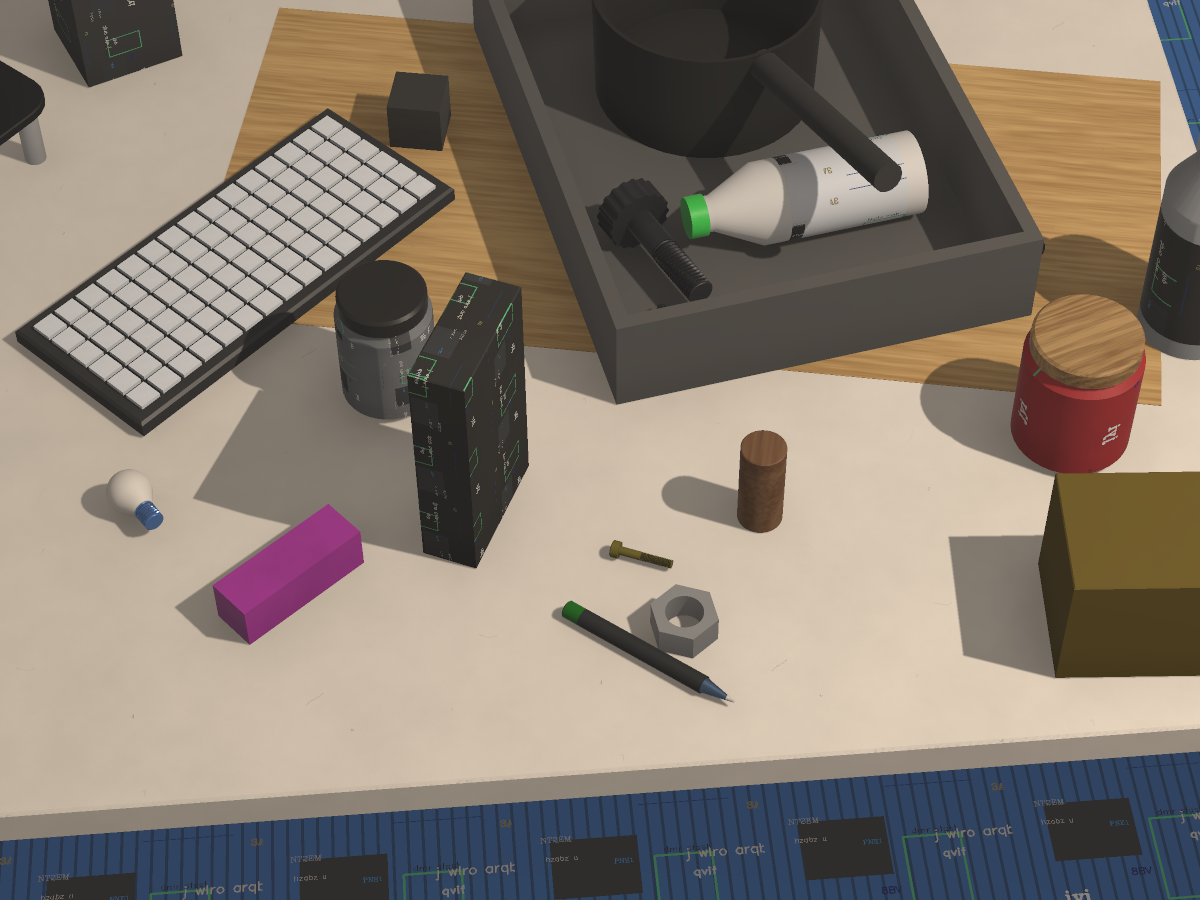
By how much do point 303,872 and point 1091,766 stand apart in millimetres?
700

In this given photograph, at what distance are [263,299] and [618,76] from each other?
0.310 m

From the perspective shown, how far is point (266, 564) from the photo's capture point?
1684 millimetres

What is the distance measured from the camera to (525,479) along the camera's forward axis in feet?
5.805

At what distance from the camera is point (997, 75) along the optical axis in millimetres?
2021

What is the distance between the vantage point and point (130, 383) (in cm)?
180.3

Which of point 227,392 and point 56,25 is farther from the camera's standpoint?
point 56,25

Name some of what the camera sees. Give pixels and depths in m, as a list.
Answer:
- block (418, 111): 1.944 m
- bolt (642, 225): 1.871 m

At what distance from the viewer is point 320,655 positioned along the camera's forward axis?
5.506 ft

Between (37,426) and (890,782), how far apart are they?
90.3 centimetres

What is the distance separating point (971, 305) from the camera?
6.022 ft

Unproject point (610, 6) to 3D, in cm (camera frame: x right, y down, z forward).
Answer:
(0.8, -33.3, 200.7)

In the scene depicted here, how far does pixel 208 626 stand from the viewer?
5.555 feet

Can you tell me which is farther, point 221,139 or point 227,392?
point 221,139

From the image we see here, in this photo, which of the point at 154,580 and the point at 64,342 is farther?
the point at 64,342

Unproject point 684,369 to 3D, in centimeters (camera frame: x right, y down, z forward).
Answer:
(5.7, -5.4, 180.3)

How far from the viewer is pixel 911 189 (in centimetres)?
187.9

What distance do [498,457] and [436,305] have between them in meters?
0.208
